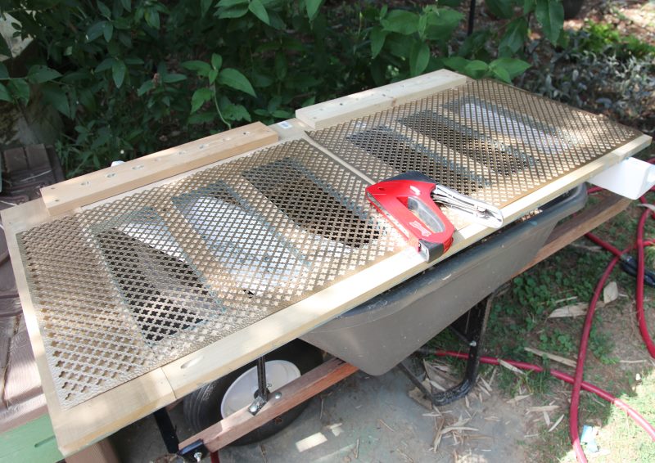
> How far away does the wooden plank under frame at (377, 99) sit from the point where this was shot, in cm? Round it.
Roughly 155cm.
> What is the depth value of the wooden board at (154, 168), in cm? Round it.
About 132cm from the camera.
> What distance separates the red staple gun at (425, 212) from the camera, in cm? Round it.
The depth is 118cm.
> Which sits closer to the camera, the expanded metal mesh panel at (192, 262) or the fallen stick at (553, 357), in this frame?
Looks like the expanded metal mesh panel.
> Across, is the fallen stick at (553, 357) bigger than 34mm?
No.
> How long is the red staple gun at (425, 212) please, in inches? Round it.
Probably 9in.
